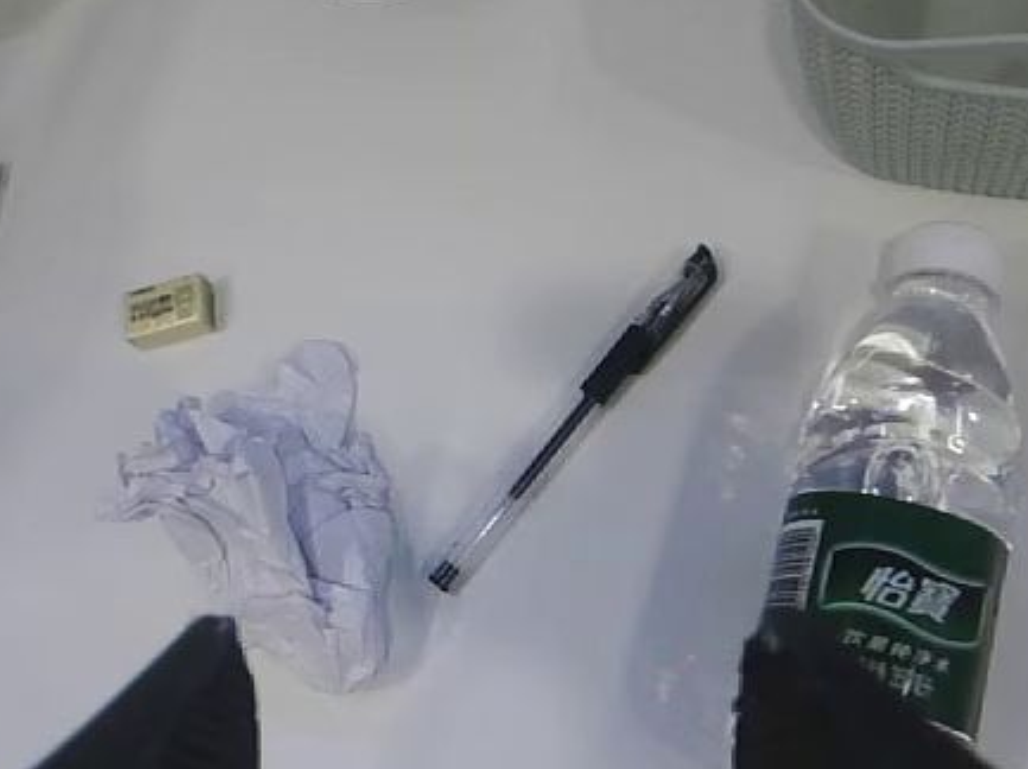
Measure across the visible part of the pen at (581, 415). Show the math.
True size ≈ 14.7 cm
Opposite edges: (439, 587), (712, 258)
Apparent size = √((712 - 439)² + (587 - 258)²) = 428 px
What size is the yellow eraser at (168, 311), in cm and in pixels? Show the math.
True size ≈ 3.6 cm
Opposite edges: (125, 324), (212, 300)
Apparent size = √((212 - 125)² + (324 - 300)²) = 90 px
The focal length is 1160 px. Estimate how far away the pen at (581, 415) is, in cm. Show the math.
Distance from the camera = focal length × true size / apparent size = 1160 × 14.7 / 428 = 39.8 cm
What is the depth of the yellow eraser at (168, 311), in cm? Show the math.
Distance from the camera = focal length × true size / apparent size = 1160 × 3.6 / 90 = 46.4 cm
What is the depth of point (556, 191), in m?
0.441
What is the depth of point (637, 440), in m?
0.396
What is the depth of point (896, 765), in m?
0.086
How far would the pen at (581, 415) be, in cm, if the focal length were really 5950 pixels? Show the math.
Distance from the camera = focal length × true size / apparent size = 5950 × 14.7 / 428 = 204.4 cm
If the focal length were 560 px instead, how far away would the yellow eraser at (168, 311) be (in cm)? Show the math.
Distance from the camera = focal length × true size / apparent size = 560 × 3.6 / 90 = 22.4 cm
